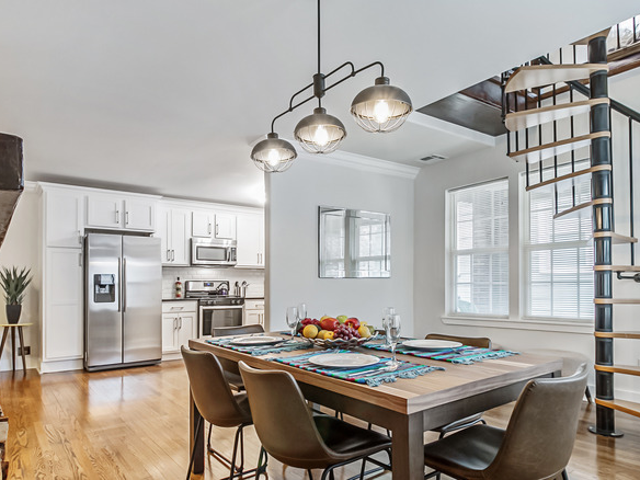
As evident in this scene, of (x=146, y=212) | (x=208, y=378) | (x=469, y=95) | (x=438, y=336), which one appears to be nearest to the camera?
(x=208, y=378)

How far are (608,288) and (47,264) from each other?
5.62 metres

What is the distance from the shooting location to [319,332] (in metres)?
2.30

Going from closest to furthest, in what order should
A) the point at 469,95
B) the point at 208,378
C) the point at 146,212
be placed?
the point at 208,378
the point at 469,95
the point at 146,212

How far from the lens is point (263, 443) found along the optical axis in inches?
70.9

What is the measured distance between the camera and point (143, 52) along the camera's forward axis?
2613mm

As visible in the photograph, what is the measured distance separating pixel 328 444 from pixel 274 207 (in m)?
2.77

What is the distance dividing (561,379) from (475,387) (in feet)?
0.89

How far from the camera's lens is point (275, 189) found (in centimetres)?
437

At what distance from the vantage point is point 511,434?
1.48 m

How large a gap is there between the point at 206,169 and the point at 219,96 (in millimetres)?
2031

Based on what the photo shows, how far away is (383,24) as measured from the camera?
2.34 m

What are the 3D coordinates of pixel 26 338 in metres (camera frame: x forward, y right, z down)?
(5.84, -3.59, 1.20)

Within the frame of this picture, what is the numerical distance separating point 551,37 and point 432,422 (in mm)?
2102

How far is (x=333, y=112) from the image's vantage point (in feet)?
11.6

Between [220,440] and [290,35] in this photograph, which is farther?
[220,440]

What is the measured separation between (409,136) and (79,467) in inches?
136

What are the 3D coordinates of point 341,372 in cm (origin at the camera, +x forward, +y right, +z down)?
(172, 8, 48)

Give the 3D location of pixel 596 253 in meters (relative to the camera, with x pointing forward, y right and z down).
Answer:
(3.22, 1.89, 0.09)

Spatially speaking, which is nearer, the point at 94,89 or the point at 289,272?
the point at 94,89

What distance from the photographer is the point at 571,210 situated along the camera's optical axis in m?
3.38

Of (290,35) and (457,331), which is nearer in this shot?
(290,35)

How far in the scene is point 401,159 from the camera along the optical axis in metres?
5.01
